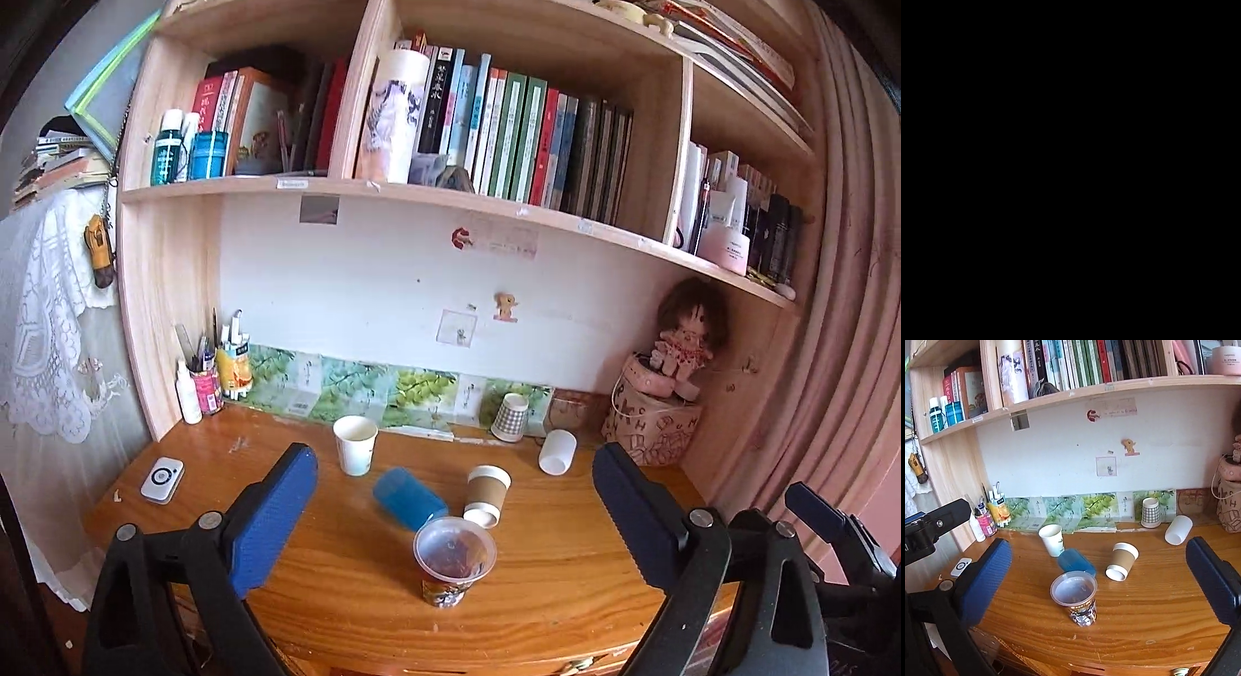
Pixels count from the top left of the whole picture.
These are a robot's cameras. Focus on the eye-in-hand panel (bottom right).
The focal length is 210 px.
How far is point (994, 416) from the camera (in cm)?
41.5
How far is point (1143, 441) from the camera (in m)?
0.662
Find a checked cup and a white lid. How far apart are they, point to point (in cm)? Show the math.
Checked cup: pixel (1150, 512), depth ≈ 66.4 cm
White lid: pixel (1125, 548), depth ≈ 50.8 cm
Offset in the image plane ≈ 12.1 cm
Depth offset = 66.4 − 50.8 = 15.6 cm
Total distance = √(offset in the image plane² + depth offset²) = √(12.1² + 15.6²) = 19.7 cm
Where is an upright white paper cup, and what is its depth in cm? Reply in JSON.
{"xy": [1051, 539], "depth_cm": 57.9}
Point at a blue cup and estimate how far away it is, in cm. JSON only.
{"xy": [1076, 562], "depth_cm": 49.6}
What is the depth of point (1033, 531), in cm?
76.9
